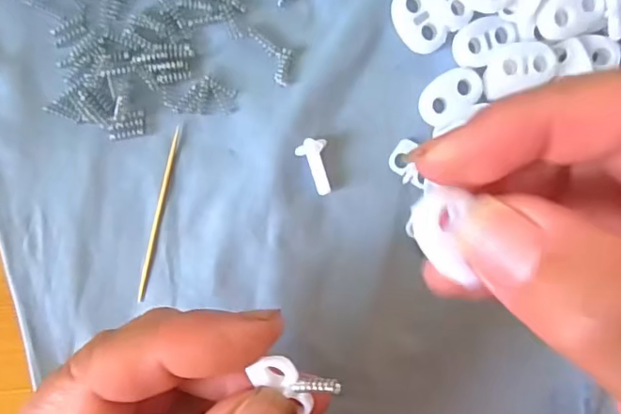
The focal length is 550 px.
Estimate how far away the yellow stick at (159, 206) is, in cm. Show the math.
Edges: (179, 126), (139, 302)
Real size ≈ 6.2 cm
Size in pixels = √((179 - 139)² + (302 - 126)²) = 180 px
Distance = focal length × real size / size in pixels = 550 × 6.2 / 180 = 18.9 cm
